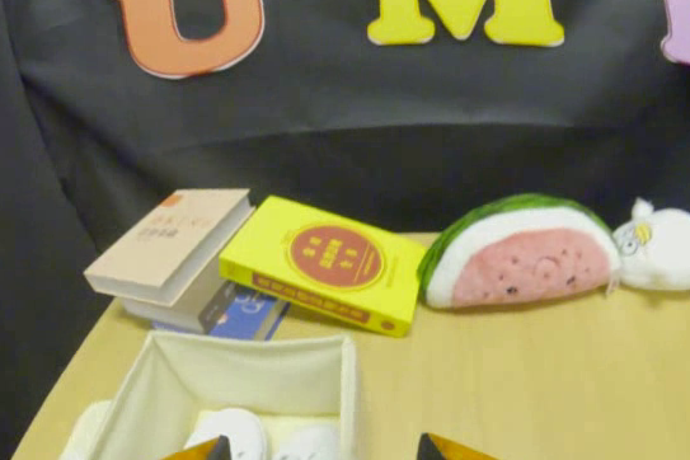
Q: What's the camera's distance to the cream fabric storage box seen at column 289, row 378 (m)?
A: 0.359 m
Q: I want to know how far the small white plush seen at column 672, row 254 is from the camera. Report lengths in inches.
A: 17.4 in
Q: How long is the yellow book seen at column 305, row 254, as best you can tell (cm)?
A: 26.9 cm
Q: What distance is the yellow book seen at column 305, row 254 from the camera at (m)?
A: 0.557 m
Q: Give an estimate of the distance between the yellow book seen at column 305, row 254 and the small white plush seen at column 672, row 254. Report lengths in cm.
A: 54.7 cm
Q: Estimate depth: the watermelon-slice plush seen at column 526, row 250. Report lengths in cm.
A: 48.2 cm
